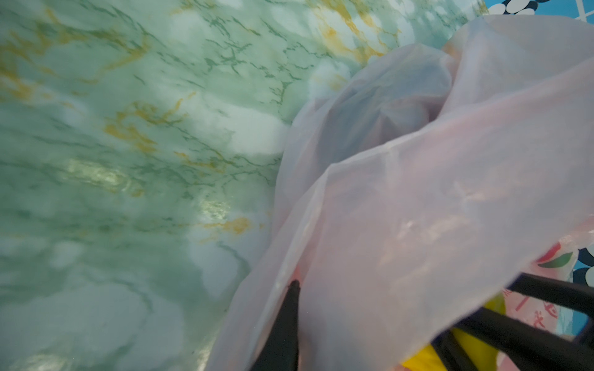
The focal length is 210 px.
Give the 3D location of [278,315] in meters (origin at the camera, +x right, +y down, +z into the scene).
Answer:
(-0.010, 0.045, 0.070)

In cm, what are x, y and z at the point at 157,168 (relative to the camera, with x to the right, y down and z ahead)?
(-6.4, -0.2, 8.8)

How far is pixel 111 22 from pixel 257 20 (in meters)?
0.063

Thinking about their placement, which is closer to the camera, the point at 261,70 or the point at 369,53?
the point at 261,70

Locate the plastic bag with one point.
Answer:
(417, 193)

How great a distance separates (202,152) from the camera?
9.7cm

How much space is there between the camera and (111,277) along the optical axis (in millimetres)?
79

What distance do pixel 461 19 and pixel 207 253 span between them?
1.098ft

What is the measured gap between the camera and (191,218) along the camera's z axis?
9.4cm

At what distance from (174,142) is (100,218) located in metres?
0.037

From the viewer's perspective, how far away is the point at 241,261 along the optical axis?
0.104 m

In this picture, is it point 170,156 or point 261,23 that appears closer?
point 170,156

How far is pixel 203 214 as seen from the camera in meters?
0.096

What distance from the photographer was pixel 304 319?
2.95 inches

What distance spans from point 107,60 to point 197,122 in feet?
0.119

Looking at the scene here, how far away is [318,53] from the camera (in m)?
0.133

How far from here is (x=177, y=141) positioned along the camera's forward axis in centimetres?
9.2

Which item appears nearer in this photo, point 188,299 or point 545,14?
point 188,299
